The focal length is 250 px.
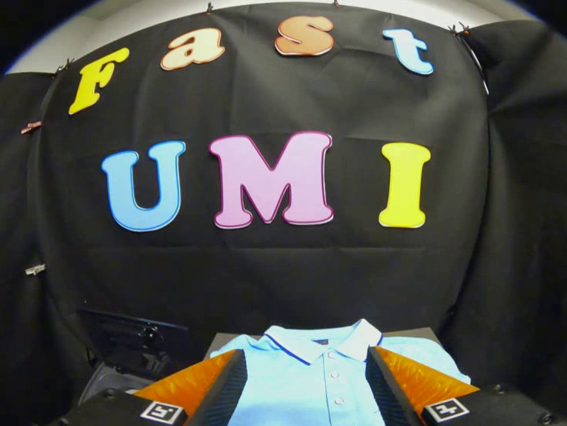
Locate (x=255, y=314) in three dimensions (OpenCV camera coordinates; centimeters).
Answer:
(-9.8, 37.8, 76.3)

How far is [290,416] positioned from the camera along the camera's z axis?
0.608 ft

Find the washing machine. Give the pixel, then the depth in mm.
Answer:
[133, 344], 400 mm

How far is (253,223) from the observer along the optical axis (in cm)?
73.8

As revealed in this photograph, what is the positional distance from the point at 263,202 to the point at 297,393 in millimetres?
579

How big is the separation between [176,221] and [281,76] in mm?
602

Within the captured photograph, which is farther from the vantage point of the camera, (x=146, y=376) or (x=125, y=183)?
(x=125, y=183)

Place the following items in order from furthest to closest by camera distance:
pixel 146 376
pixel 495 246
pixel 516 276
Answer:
pixel 495 246
pixel 516 276
pixel 146 376

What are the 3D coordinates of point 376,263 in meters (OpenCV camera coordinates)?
(0.289, 0.174, 0.731)

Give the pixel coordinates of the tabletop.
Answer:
(419, 333)

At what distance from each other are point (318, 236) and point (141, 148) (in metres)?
0.654

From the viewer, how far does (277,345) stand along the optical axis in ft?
1.039

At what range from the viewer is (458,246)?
2.321 ft

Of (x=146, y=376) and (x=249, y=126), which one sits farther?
(x=249, y=126)

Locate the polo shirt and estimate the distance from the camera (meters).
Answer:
[310,421], 0.175 meters

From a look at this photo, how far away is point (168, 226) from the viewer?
73.3cm

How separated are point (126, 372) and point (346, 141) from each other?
0.946m

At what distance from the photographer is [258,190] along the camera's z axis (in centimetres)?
72.4

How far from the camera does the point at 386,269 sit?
731mm

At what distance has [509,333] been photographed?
462 millimetres
